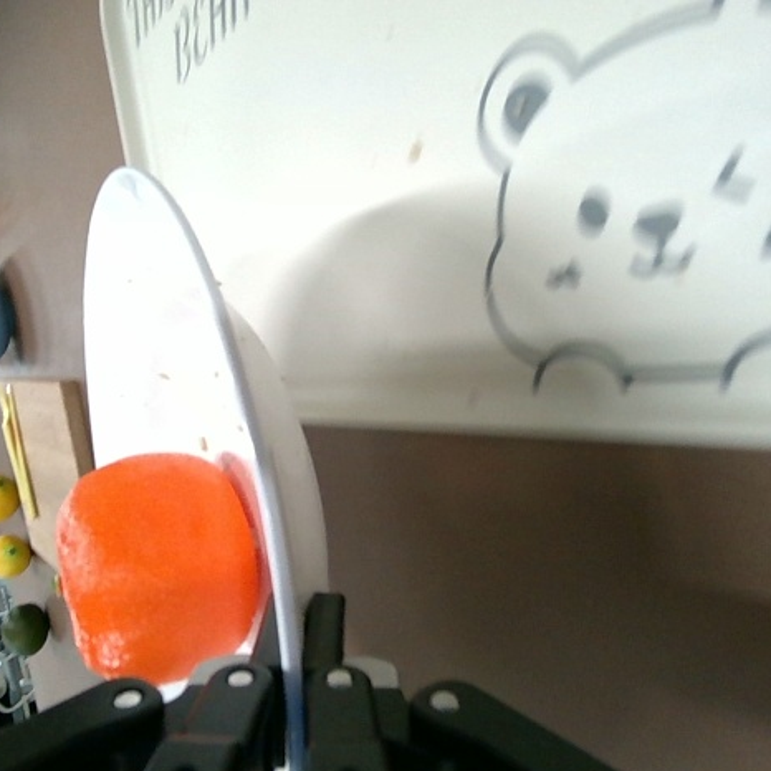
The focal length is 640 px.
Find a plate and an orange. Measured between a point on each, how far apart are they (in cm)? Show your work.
Plate: at (184, 379), depth ≈ 25.3 cm
Orange: at (158, 555), depth ≈ 19.3 cm
Gap in the image plane ≈ 5.5 cm
Depth gap = 25.3 - 19.3 = 6.0 cm
Total distance = √(gap in the image plane² + depth gap²) = √(5.5² + 6.0²) = 8.1 cm
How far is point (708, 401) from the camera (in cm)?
16.1
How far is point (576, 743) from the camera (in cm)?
21.9
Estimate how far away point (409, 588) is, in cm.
27.4
